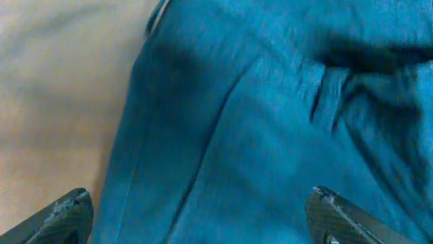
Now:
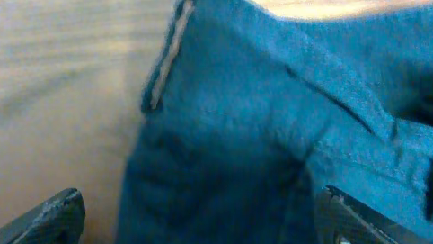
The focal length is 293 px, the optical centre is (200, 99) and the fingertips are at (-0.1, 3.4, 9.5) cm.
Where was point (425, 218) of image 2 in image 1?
[309, 122]
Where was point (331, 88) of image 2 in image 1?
[260, 34]
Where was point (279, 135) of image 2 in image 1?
[226, 59]
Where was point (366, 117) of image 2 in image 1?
[283, 56]
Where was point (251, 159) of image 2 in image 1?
[208, 72]
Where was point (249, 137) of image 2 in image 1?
[208, 57]
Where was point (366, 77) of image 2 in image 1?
[298, 32]
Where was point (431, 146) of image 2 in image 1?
[317, 78]
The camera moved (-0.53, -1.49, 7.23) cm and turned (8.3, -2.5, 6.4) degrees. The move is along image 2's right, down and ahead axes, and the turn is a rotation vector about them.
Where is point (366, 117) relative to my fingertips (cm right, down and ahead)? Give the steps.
Match in image 1: (283, 56)
Lens distortion: small
Corrected for the turn = (283, 56) rotated by (-8.3, 2.5, -6.4) degrees = (293, 89)
Shift in x = 293 - 366 = -73 px
Pixels from centre = 293 - 200 = 93 px
Depth = (focal length · move right - pixels from centre · move ahead) / shift = (293 · (-0.53) - 93 · 7.23) / (-73) = (-155.29 - 672.39) / (-73) = -827.68 / (-73) = 11.3 cm
Right of the camera = (x - centre x) · depth / focal length = (366 - 200) · 11.3 / 293 = 6.4 cm
Down from the camera = (y - centre y) · depth / focal length = (117 - 99) · 11.3 / 293 = 0.7 cm
From the fingertips = (right, down, depth) - fingertips = (6.4, 0.7, 11.3) - (-0.1, 3.4, 9.5) = (6.5, -2.7, 1.8) cm
Between the fingers? no
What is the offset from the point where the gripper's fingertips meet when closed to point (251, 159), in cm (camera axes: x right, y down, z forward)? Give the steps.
Match in image 1: (208, 72)
Lens distortion: small
Corrected for the turn = (208, 72) rotated by (-8.3, 2.5, -6.4) degrees = (220, 113)
Shift in y = 113 - 159 = -46 px
Pixels from centre = 113 - 99 = 14 px
Depth = (focal length · move down - pixels from centre · move ahead) / shift = (293 · (-1.49) - 14 · 7.23) / (-46) = (-436.57 - 101.22) / (-46) = -537.79 / (-46) = 11.7 cm
Right of the camera = (x - centre x) · depth / focal length = (251 - 200) · 11.7 / 293 = 2.0 cm
Down from the camera = (y - centre y) · depth / focal length = (159 - 99) · 11.7 / 293 = 2.4 cm
From the fingertips = (right, down, depth) - fingertips = (2.0, 2.4, 11.7) - (-0.1, 3.4, 9.5) = (2.1, -1.0, 2.2) cm
Between the fingers? no
